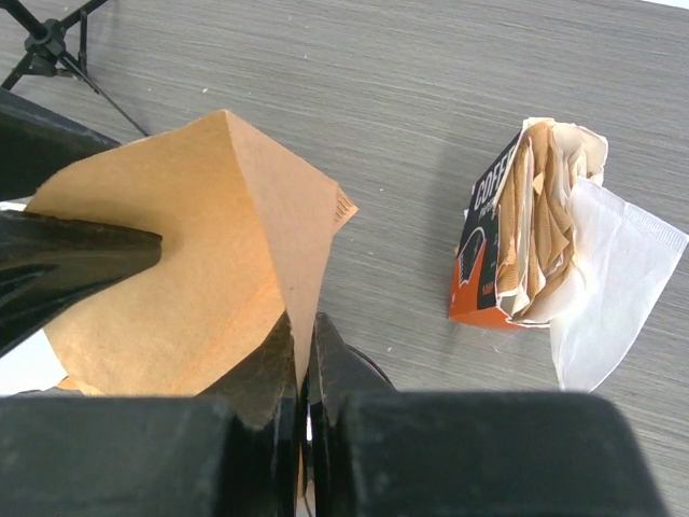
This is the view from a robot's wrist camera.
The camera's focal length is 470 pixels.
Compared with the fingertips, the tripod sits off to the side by 25.3cm left.
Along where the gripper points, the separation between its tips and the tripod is 36.1cm.
